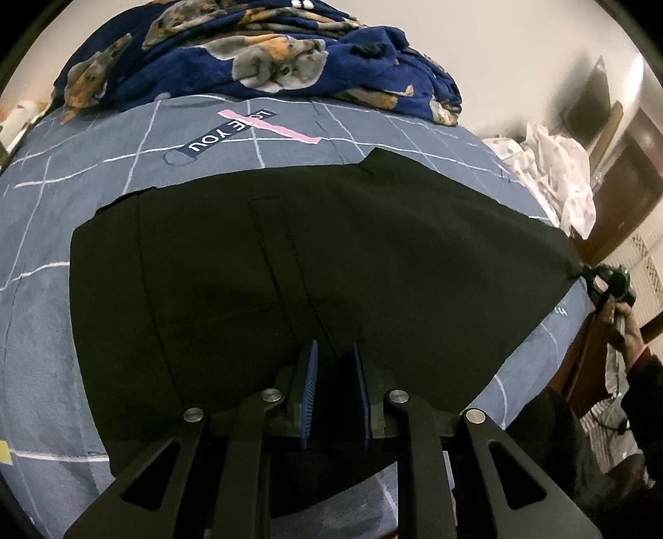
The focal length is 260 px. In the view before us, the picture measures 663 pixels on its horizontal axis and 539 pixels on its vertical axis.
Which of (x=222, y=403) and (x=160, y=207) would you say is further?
(x=160, y=207)

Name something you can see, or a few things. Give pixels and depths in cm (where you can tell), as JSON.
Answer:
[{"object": "navy dog-print blanket", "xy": [265, 54]}, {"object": "black pants", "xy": [290, 265], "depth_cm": 14.3}, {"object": "crumpled white cloth", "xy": [555, 181]}]

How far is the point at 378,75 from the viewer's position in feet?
1.066

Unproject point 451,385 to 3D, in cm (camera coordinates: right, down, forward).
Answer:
(7.7, 6.8, 14.2)

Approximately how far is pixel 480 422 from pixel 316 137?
300 millimetres

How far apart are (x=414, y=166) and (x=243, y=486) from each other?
0.307 meters

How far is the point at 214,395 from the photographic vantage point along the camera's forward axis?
10.0cm

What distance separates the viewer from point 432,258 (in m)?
0.191

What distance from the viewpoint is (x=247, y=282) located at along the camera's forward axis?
0.421 feet

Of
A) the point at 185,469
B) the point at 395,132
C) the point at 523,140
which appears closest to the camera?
the point at 185,469

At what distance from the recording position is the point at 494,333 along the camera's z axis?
0.577 feet

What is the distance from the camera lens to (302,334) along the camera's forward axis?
0.127 metres

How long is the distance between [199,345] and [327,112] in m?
0.353

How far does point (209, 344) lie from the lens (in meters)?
0.109

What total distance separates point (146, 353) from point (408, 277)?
6.55 inches

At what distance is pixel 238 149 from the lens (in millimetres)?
214

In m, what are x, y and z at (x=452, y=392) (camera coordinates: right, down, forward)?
(0.077, 0.072, 0.140)

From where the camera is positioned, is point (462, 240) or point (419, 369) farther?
point (462, 240)
